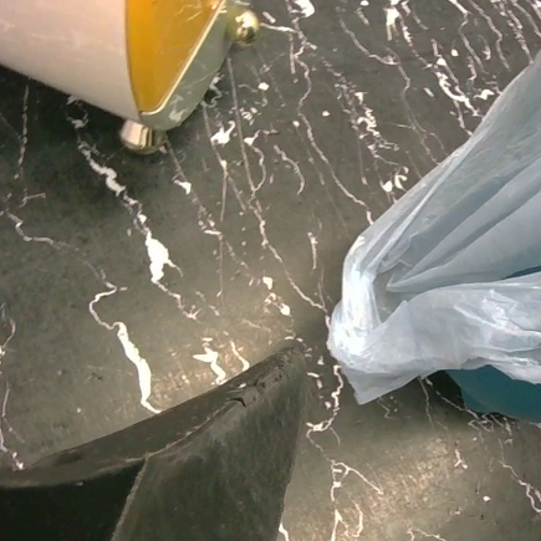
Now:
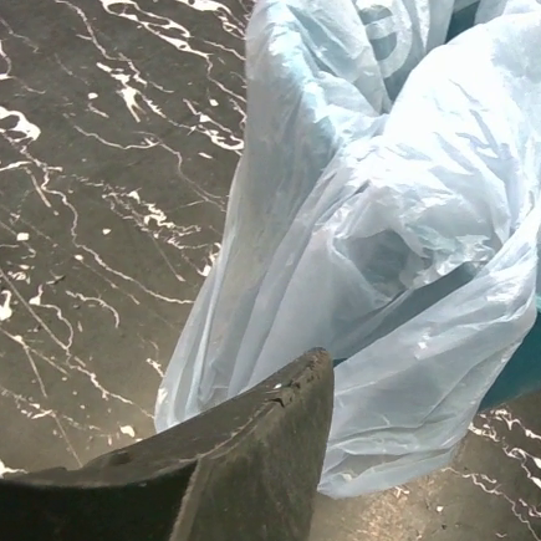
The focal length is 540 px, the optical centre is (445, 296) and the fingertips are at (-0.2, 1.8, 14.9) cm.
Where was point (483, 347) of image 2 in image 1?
out of view
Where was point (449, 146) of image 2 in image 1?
out of view
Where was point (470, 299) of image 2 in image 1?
out of view
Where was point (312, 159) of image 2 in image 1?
out of view
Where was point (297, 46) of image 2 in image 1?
out of view
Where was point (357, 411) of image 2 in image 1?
out of view
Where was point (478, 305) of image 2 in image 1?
out of view
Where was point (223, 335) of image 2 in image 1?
[436, 215]
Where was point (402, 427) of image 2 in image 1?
out of view
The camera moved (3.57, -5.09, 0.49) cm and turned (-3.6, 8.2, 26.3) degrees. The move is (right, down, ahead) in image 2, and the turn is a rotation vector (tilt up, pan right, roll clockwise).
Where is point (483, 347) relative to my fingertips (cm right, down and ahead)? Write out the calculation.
Same point in image 1: out of view, so can't triangulate
Depth by eye ≈ 15.0 cm
Right of the camera = (x - centre x) * depth / focal length = (483 - 445) * 15.0 / 540 = 1.1 cm
Down from the camera = (y - centre y) * depth / focal length = (347 - 296) * 15.0 / 540 = 1.4 cm
Offset = (right, down, depth) - fingertips = (1.1, 1.4, 15.0) - (-0.2, 1.8, 14.9) = (1.3, -0.4, 0.1) cm
Between the fingers? yes
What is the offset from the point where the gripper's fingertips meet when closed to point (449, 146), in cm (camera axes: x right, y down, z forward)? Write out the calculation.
Same point in image 1: out of view, so can't triangulate
Depth by eye ≈ 13.8 cm
Right of the camera = (x - centre x) * depth / focal length = (449 - 445) * 13.8 / 540 = 0.1 cm
Down from the camera = (y - centre y) * depth / focal length = (146 - 296) * 13.8 / 540 = -3.8 cm
Offset = (right, down, depth) - fingertips = (0.1, -3.8, 13.8) - (-0.2, 1.8, 14.9) = (0.3, -5.6, -1.1) cm
Between the fingers? no
